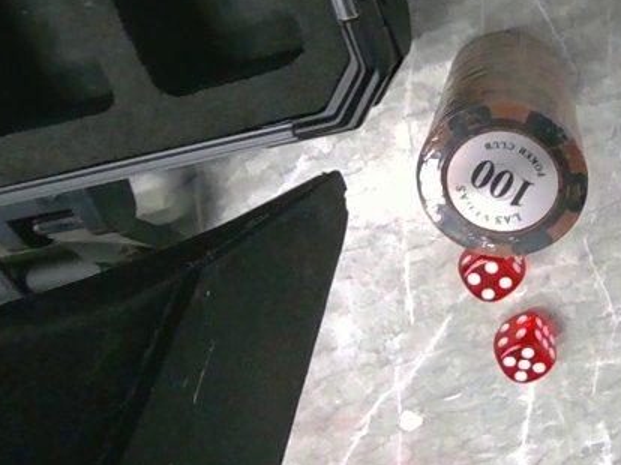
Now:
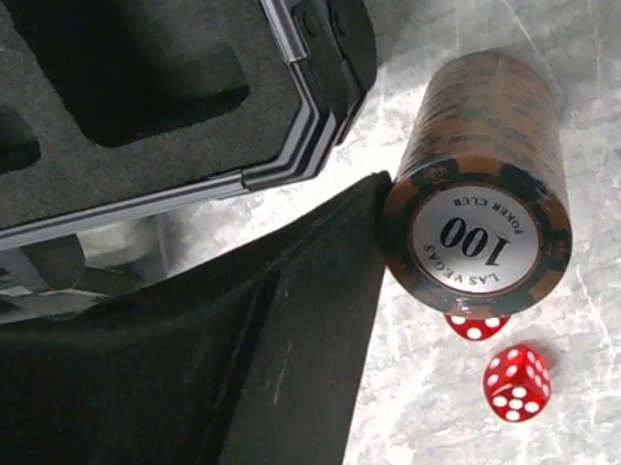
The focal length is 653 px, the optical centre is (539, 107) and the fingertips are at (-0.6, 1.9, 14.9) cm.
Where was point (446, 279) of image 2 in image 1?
[474, 218]
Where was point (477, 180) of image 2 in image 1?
[507, 126]
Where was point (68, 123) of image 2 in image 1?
[140, 73]
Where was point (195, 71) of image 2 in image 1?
[249, 35]
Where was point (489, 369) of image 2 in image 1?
[499, 333]
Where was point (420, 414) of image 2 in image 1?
[431, 379]
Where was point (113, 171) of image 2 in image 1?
[176, 119]
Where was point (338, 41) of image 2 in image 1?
[381, 9]
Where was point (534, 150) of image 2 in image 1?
[556, 105]
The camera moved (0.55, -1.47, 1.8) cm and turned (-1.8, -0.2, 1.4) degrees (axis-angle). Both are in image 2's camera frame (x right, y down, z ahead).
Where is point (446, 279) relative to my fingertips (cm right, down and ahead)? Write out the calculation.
Match in image 1: (474, 218)
Lens distortion: small
Corrected for the turn = (474, 218) rotated by (1.8, 0.2, -1.4) degrees = (479, 198)
Parallax in y = 198 − 279 = -81 px
Pixels from centre = 198 − 107 = 91 px
Depth = (focal length × move down − pixels from centre × move ahead) ÷ parallax = (653 × (-1.47) − 91 × 1.8) ÷ (-81) = (-959.91 − 163.8) ÷ (-81) = -1123.71 ÷ (-81) = 13.9 cm
Right of the camera = (x − centre x) × depth ÷ focal length = (446 − 539) × 13.9 ÷ 653 = -2.0 cm
Down from the camera = (y − centre y) × depth ÷ focal length = (279 − 107) × 13.9 ÷ 653 = 3.7 cm
Offset = (right, down, depth) − fingertips = (-2.0, 3.7, 13.9) − (-0.6, 1.9, 14.9) = (-1.4, 1.8, -1.0) cm
Between the fingers? yes
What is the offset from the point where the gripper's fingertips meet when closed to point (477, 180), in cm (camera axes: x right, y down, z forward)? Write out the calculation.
Match in image 1: (507, 126)
Lens distortion: small
Corrected for the turn = (507, 126) rotated by (1.8, 0.2, -1.4) degrees = (510, 106)
Parallax in y = 106 − 180 = -74 px
Pixels from centre = 106 − 107 = -1 px
Depth = (focal length × move down − pixels from centre × move ahead) ÷ parallax = (653 × (-1.47) − (-1) × 1.8) ÷ (-74) = (-959.91 − (-1.8)) ÷ (-74) = -958.11 ÷ (-74) = 12.9 cm
Right of the camera = (x − centre x) × depth ÷ focal length = (477 − 539) × 12.9 ÷ 653 = -1.2 cm
Down from the camera = (y − centre y) × depth ÷ focal length = (180 − 107) × 12.9 ÷ 653 = 1.4 cm
Offset = (right, down, depth) − fingertips = (-1.2, 1.4, 12.9) − (-0.6, 1.9, 14.9) = (-0.6, -0.5, -2.0) cm
Between the fingers? no
